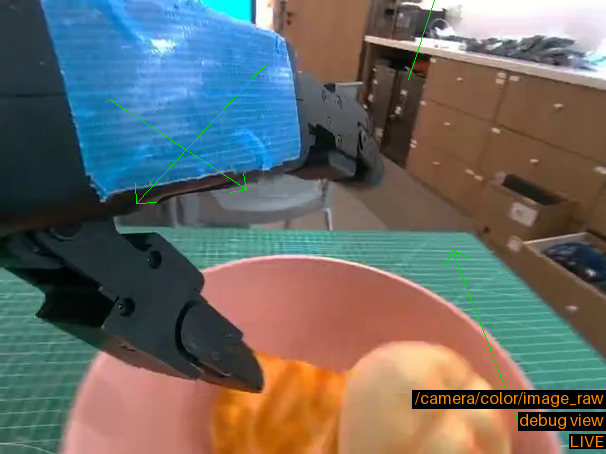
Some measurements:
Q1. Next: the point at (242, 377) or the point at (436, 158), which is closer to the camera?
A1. Closer: the point at (242, 377)

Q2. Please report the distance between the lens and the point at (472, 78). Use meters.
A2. About 2.14 m from the camera.

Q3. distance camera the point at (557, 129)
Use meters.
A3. Close to 1.65 m.

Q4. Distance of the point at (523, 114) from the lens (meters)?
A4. It's roughly 1.82 m from the lens.

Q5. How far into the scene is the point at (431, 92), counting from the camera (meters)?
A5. Maybe 2.49 m.

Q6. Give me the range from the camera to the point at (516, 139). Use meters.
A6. Roughly 1.86 m from the viewpoint.

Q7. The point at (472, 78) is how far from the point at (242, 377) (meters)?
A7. roughly 2.45 m

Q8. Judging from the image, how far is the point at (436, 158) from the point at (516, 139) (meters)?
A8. Approximately 0.63 m.

